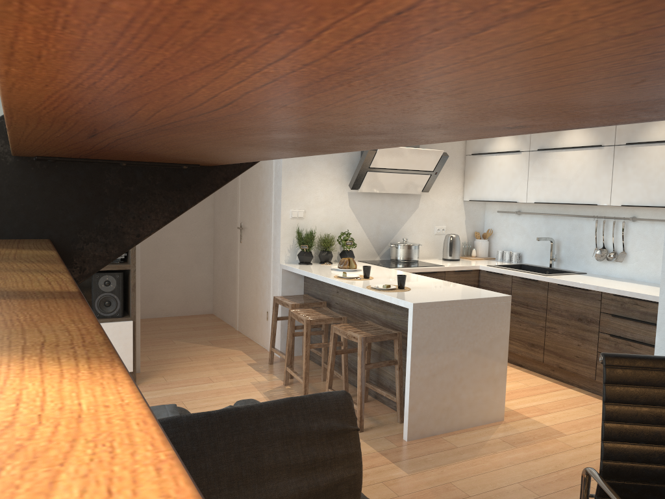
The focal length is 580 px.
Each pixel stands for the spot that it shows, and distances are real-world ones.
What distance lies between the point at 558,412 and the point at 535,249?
200 centimetres

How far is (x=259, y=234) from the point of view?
5.56m

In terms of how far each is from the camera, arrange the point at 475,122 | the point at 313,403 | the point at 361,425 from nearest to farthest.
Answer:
the point at 475,122 → the point at 313,403 → the point at 361,425

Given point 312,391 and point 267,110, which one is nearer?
point 267,110

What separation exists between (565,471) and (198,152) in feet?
10.4

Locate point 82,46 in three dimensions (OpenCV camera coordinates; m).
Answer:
(-0.08, -0.06, 0.18)

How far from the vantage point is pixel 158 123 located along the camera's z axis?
1.25 feet

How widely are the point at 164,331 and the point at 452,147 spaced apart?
11.6 ft

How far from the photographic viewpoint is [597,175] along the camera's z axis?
184 inches

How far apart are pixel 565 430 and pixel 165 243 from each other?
4641 millimetres

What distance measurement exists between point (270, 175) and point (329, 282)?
1.45 metres

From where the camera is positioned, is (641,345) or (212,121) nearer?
(212,121)

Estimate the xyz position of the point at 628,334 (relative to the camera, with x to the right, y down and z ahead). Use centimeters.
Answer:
(214, 61, 416)

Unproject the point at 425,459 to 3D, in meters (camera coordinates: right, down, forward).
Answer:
(0.52, 1.19, 3.25)

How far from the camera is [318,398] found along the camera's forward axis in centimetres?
139

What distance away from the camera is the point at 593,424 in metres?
3.84

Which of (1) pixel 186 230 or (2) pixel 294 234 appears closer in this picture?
(2) pixel 294 234

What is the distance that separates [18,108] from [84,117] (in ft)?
0.13

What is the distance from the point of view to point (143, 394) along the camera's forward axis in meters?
4.15

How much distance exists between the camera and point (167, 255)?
6.64 m

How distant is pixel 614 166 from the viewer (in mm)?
4531

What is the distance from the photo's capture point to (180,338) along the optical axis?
5.76 metres

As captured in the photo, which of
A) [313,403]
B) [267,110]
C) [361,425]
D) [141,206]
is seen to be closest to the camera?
[267,110]
